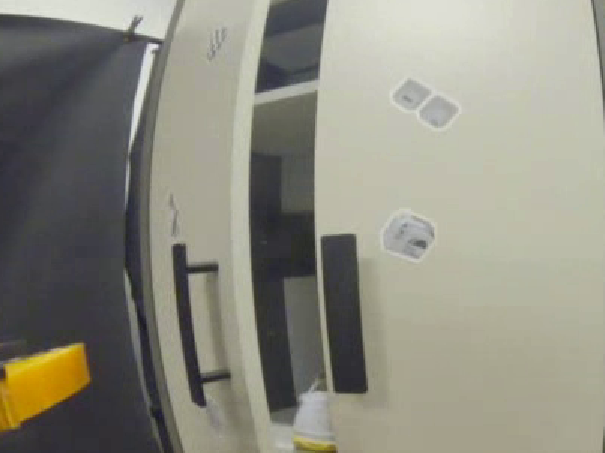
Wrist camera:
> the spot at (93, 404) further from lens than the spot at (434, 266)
yep
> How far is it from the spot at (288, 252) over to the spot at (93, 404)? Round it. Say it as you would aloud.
ninety-five centimetres
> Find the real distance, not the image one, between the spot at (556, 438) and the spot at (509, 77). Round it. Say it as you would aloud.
thirty-six centimetres
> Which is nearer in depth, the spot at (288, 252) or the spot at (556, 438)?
the spot at (556, 438)
